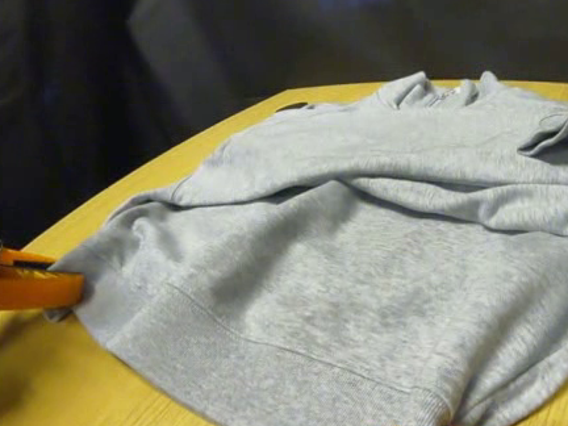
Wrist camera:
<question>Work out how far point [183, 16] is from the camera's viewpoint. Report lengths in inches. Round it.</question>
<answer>34 inches</answer>
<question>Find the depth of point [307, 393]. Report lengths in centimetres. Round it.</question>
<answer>17 centimetres</answer>
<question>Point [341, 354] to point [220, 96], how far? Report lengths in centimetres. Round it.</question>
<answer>88 centimetres</answer>
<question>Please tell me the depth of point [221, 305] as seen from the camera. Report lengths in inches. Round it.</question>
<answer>9 inches</answer>
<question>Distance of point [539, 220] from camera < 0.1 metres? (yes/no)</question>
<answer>no</answer>
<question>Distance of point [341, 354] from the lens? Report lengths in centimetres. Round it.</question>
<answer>18 centimetres</answer>
